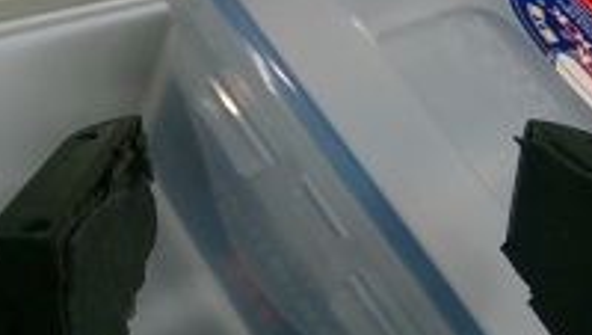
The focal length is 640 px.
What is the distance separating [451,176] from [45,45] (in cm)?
11.7

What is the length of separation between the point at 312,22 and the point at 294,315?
61 millimetres

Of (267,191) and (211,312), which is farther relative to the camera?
(211,312)

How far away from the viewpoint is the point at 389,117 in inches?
4.86

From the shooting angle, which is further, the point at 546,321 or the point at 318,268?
the point at 318,268

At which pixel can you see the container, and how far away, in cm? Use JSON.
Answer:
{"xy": [472, 87], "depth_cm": 13.9}

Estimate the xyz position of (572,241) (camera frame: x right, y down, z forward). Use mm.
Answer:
(36, 10, 86)

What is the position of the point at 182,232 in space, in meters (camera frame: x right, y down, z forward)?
(-0.029, 0.017, 0.164)

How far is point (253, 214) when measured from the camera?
13.0 centimetres

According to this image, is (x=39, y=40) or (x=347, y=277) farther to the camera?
(x=39, y=40)

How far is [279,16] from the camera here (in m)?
0.123

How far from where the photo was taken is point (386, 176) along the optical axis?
11.6 centimetres

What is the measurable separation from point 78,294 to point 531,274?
0.063 metres

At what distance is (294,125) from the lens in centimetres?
11.1

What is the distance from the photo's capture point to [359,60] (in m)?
0.128

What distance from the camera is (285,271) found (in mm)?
130

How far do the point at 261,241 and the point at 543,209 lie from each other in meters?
0.059

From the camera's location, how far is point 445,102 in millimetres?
133
